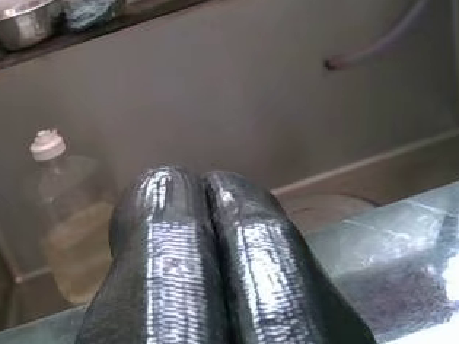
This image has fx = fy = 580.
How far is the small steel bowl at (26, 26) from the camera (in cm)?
55.0
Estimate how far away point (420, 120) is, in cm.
61.7
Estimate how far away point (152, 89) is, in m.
0.569
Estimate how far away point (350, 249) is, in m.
0.153
